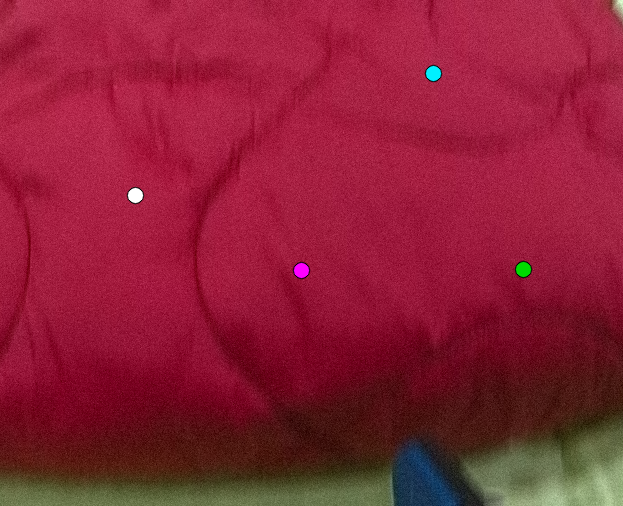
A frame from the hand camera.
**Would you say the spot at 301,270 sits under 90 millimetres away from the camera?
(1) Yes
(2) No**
2

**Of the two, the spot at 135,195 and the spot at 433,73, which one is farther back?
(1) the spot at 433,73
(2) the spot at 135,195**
1

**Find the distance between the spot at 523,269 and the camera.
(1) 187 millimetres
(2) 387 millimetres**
1

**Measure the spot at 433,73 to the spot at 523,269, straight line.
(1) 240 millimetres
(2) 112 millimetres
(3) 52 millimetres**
2

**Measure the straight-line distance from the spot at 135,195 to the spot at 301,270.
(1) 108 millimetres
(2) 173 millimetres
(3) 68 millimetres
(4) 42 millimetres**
3

